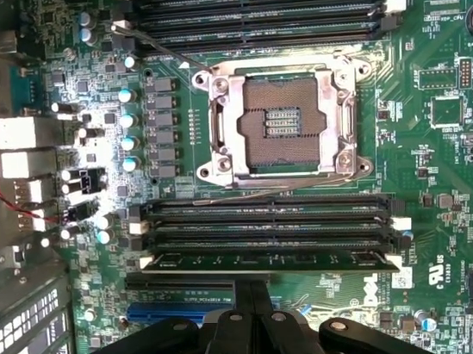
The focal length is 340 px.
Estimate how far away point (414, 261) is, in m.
0.198
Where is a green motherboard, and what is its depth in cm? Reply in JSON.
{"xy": [428, 95], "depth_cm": 19.0}
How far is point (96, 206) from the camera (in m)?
0.220
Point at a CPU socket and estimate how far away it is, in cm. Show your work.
Position in the image: (283, 122)
Edges: (209, 125), (355, 117)
Span in pixels = sqrt((355 - 209)^2 + (125 - 117)^2) = 146 px
Real span ≈ 8.3 cm
Distance = focal length * real span / span in pixels = 340 * 8.3 / 146 = 19.3 cm
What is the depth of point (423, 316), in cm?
20.0
